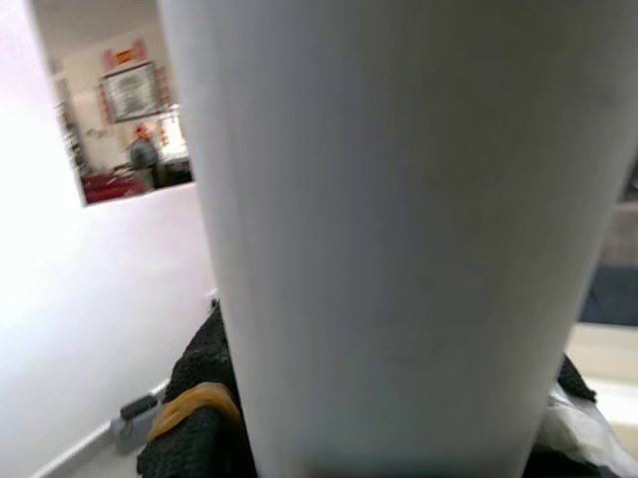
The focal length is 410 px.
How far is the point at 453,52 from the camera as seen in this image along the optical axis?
41 mm

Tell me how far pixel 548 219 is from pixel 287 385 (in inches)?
1.70

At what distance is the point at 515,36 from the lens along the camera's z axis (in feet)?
0.14

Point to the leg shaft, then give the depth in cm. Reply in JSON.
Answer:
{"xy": [399, 239], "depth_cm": 4.8}

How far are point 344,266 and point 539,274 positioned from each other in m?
0.03

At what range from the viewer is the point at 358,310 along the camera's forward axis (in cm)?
5.3

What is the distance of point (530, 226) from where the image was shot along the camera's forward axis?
0.160ft

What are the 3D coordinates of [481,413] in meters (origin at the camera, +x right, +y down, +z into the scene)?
(0.025, 0.027, 0.061)

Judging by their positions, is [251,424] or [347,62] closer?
[347,62]

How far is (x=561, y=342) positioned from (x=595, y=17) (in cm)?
4.6

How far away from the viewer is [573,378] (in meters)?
0.07

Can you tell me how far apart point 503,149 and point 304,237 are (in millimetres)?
25

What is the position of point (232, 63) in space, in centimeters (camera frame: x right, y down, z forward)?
(-1.0, -2.0, 4.7)

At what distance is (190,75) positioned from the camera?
2.00 inches

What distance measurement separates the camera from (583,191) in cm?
4.9

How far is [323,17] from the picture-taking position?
4.3cm

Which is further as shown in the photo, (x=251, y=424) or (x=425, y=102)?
(x=251, y=424)

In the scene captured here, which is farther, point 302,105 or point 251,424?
point 251,424
